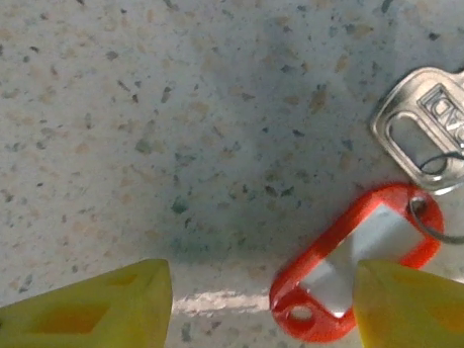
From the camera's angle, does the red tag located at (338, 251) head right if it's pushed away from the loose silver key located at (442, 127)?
no

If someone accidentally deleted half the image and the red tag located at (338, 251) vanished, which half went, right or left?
right

